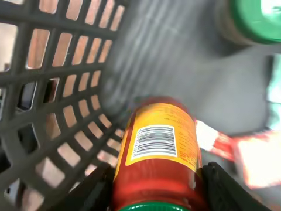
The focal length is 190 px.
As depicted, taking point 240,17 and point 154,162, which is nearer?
point 154,162

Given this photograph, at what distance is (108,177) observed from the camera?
8.6 cm

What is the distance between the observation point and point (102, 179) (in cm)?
7.8

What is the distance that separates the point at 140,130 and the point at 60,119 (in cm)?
9.8

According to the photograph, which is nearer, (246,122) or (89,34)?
(89,34)

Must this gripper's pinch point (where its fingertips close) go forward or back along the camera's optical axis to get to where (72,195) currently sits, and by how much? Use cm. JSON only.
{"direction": "back", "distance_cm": 3.0}

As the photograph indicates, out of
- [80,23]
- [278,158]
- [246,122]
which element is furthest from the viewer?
[246,122]

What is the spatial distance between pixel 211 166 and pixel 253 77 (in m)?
0.16

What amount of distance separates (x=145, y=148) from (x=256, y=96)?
0.18 meters

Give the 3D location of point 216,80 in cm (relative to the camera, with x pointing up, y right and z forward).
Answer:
(2.9, 8.8, 21.1)

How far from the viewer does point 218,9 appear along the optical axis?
169mm

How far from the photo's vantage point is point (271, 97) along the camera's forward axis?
19.1cm

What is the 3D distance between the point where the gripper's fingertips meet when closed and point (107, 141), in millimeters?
121

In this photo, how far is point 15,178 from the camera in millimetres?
132

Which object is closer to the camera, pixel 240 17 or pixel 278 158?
pixel 240 17

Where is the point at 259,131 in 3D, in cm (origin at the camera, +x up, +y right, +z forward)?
(-3.1, 14.2, 21.3)

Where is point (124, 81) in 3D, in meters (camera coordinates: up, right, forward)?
(0.029, -0.019, 0.234)

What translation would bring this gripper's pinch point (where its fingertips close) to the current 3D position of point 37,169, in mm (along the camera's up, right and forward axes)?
(-12, -82, 49)

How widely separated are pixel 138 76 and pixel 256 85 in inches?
5.32

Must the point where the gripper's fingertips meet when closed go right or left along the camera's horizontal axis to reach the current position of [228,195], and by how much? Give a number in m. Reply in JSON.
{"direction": "right", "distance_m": 0.021}

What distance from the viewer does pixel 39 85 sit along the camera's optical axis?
13.8 cm

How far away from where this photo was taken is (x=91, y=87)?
0.21 metres

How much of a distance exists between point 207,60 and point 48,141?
175mm

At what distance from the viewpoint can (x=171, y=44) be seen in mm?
211

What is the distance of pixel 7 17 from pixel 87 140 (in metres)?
0.12

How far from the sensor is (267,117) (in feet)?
0.68

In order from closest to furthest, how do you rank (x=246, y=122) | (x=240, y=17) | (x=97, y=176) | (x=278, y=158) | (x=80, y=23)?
(x=97, y=176)
(x=240, y=17)
(x=80, y=23)
(x=278, y=158)
(x=246, y=122)
